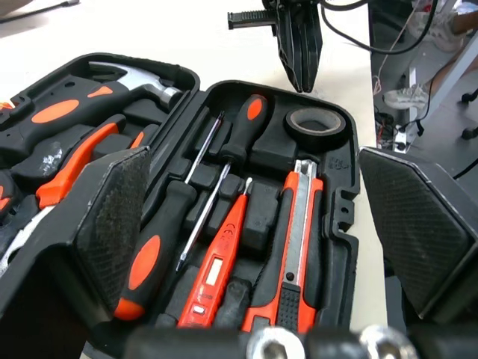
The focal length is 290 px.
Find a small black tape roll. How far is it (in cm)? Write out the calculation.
Pixel: (317, 129)
Edges: (287, 130), (345, 130)
Size in pixels = 345 - 287 = 58 px
True size: about 5.0 cm
Distance from the camera = focal length * true size / size in pixels = 290 * 5.0 / 58 = 25.0 cm
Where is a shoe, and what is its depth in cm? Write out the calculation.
Pixel: (414, 96)
Edges: (406, 87), (406, 108)
Size in pixels = 108 - 87 = 21 px
True size: about 9.2 cm
Distance from the camera = focal length * true size / size in pixels = 290 * 9.2 / 21 = 127.0 cm
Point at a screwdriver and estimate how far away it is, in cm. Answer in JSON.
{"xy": [249, 123], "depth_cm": 25.0}
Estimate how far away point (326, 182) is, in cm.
22.2
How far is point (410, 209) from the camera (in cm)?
7.1
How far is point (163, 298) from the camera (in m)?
0.17
